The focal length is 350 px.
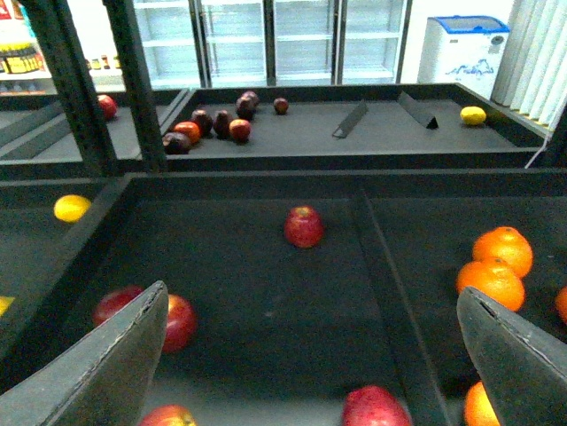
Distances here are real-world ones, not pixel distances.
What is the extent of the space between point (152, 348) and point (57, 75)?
0.883 m

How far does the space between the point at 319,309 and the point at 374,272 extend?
12.4 cm

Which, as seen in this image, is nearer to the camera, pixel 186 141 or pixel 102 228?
pixel 102 228

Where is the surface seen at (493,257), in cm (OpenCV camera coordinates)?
(36.0, 6.9, 59.9)

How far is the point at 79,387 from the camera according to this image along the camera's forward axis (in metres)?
0.062

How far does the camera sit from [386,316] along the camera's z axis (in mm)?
563

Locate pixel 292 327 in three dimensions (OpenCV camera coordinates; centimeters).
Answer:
(1.5, 18.0, 57.8)

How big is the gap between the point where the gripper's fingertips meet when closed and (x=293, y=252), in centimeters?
63.5

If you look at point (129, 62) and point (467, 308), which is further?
point (129, 62)

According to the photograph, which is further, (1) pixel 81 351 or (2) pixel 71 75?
(2) pixel 71 75

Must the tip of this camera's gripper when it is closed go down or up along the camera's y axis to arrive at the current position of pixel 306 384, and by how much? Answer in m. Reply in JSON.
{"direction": "down", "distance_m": 0.212}

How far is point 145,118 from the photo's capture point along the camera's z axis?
2.823 ft

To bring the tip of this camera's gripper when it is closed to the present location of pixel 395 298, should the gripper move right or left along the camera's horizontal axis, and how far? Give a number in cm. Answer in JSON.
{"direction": "right", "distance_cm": 16.4}

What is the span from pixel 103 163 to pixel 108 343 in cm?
94.2

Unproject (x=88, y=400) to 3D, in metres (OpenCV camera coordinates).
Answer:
(-0.036, 0.034, 0.065)

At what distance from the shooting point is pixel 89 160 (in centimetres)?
88.2

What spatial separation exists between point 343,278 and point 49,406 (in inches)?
25.39

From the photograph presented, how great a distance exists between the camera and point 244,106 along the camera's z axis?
4.577 feet

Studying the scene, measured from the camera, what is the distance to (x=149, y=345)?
8.5 cm

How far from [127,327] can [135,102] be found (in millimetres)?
880

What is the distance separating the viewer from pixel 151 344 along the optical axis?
0.087m

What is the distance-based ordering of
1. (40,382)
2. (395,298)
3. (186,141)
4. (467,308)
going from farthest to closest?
1. (186,141)
2. (395,298)
3. (467,308)
4. (40,382)

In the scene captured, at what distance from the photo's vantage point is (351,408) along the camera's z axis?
0.388 meters

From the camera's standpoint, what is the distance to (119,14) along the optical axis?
72.3cm

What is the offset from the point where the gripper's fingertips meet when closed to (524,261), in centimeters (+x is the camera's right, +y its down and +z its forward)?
(40.0, 5.2, 49.3)

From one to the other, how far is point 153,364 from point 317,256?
647mm

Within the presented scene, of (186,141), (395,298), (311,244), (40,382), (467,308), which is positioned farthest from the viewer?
(186,141)
